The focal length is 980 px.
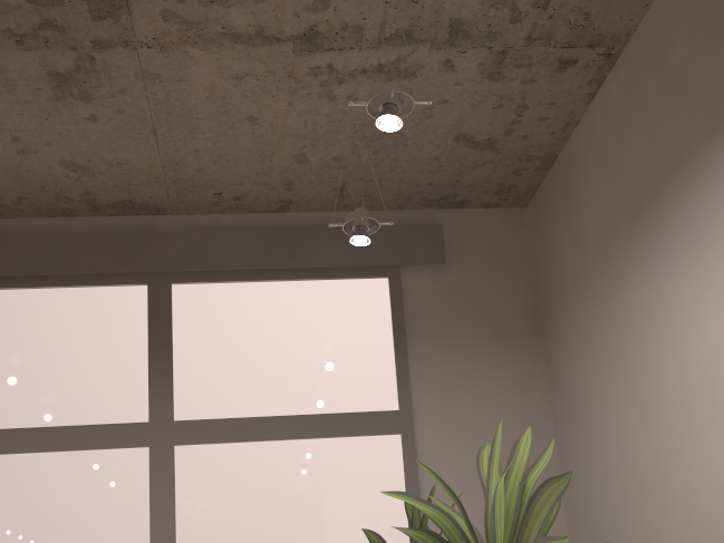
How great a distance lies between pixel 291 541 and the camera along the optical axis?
382 centimetres

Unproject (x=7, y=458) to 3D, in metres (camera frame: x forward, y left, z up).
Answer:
(3.83, 1.39, -0.74)

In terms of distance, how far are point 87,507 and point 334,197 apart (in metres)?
1.61

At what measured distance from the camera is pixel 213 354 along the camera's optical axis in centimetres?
406

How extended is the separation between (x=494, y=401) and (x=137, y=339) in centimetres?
151

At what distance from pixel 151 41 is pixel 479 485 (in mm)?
2136

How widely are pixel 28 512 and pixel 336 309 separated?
57.9 inches

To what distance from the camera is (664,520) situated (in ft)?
9.86

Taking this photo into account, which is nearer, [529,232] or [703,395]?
[703,395]

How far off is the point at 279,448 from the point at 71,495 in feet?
2.71

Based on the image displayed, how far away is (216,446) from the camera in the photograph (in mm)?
3930

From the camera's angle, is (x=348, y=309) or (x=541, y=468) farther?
(x=348, y=309)

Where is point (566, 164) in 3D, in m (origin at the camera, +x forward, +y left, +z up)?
(3.90, -0.80, 0.42)

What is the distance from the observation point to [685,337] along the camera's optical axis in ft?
9.34

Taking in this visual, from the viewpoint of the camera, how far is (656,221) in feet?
9.99

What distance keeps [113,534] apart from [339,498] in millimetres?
892

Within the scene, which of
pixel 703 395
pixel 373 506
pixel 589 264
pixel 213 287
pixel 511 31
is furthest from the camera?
pixel 213 287

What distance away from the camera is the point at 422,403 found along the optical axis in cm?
408

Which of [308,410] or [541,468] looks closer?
[541,468]

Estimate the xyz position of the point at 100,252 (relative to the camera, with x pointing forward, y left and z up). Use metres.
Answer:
(4.13, 1.09, 0.08)

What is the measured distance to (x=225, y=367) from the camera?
4051 mm

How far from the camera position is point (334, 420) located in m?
4.01

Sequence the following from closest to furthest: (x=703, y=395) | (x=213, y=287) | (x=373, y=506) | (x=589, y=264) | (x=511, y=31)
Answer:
1. (x=703, y=395)
2. (x=511, y=31)
3. (x=589, y=264)
4. (x=373, y=506)
5. (x=213, y=287)
